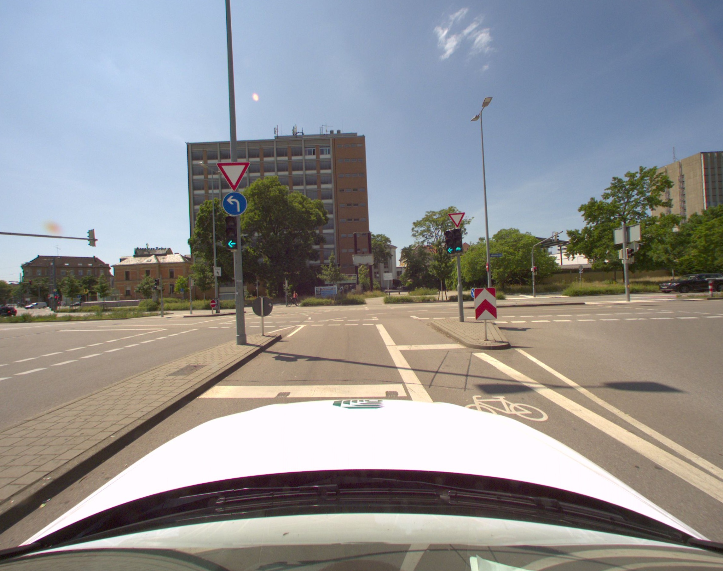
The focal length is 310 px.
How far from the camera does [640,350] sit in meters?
6.44

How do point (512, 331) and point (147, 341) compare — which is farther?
point (147, 341)

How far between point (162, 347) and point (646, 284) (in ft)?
159

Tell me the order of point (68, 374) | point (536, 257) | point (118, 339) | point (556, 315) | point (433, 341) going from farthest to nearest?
point (536, 257) > point (556, 315) > point (118, 339) > point (433, 341) > point (68, 374)

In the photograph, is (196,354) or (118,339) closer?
(196,354)

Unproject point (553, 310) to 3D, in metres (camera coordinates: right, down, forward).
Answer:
(9.03, 1.15, 14.69)

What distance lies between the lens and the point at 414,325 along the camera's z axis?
35.8ft

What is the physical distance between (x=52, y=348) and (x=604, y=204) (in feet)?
171

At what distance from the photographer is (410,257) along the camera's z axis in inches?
2757

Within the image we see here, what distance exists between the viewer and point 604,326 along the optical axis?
30.3 ft

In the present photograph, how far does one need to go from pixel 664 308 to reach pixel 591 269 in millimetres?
44867

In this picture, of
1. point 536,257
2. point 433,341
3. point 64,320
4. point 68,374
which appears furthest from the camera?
point 536,257

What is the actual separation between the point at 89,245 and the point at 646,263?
53938 millimetres

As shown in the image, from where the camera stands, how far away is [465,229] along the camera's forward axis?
64.4m

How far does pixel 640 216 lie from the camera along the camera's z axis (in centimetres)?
4058

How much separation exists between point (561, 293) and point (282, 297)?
1514 inches

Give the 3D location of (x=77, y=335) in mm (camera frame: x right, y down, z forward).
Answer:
(-12704, 2176, 13273)

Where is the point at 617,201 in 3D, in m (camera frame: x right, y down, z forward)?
(31.65, -10.34, 38.84)

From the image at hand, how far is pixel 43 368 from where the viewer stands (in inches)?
254

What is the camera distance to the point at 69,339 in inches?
467

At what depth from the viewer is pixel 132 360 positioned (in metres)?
6.73

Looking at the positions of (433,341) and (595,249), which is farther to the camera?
(595,249)

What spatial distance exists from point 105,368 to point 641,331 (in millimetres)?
12942
